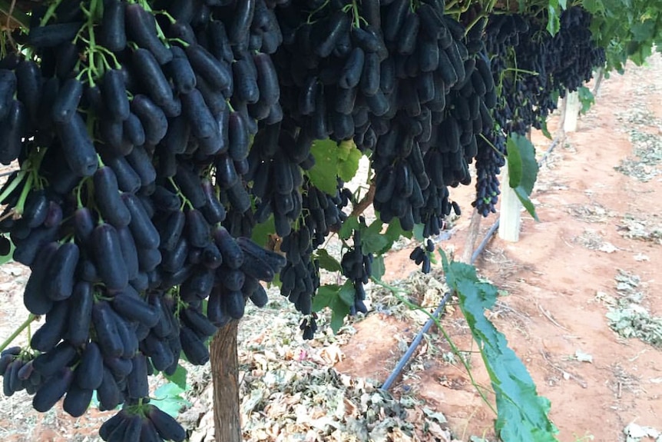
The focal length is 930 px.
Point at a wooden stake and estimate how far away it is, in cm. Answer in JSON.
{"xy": [508, 210], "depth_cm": 410.2}
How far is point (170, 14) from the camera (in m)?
1.303
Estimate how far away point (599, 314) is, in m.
3.599
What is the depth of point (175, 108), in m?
1.288
